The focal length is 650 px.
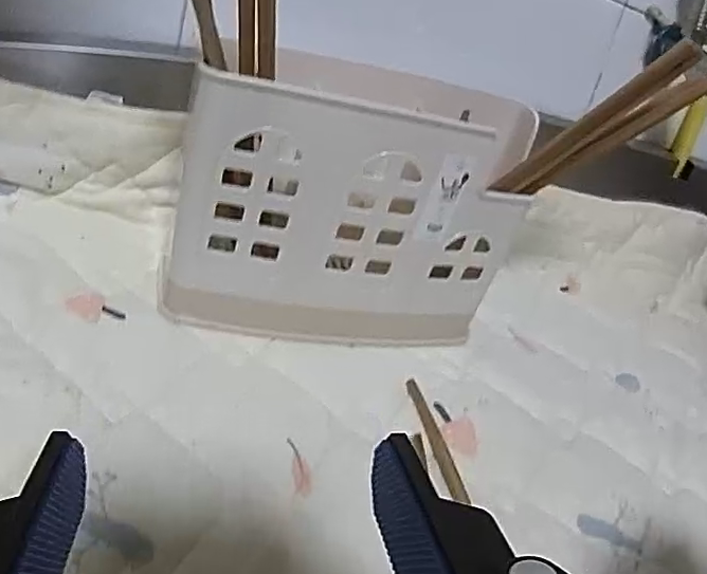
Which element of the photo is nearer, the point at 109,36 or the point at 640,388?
the point at 109,36

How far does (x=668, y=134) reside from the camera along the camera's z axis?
21.66 inches

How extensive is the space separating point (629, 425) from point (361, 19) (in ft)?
1.037

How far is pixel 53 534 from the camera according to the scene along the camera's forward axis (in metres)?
0.089

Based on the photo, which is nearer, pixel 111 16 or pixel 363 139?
pixel 363 139

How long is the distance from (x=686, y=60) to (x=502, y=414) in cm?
21.4

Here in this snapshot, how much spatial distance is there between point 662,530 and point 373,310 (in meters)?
0.213

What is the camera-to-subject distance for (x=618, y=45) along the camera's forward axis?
18.84 inches

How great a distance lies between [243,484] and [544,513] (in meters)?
0.154

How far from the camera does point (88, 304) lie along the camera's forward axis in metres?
0.326

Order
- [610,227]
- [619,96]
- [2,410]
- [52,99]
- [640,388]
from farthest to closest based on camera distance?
[610,227] → [640,388] → [52,99] → [619,96] → [2,410]

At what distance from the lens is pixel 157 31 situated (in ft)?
1.220

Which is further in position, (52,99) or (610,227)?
(610,227)

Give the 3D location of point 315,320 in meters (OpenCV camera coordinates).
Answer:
(-0.021, 0.019, 0.360)

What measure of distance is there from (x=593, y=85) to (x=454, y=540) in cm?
48.9

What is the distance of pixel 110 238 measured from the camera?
36.8 centimetres

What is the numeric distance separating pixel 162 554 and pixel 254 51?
209 mm

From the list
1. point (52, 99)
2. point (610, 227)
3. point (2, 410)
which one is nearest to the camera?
point (2, 410)

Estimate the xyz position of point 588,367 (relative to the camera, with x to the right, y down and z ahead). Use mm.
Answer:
(166, 55, 432)

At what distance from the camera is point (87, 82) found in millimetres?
346

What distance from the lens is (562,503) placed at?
0.319 metres

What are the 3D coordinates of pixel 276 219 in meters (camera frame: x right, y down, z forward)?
(-0.037, -0.033, 0.317)

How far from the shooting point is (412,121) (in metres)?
0.295
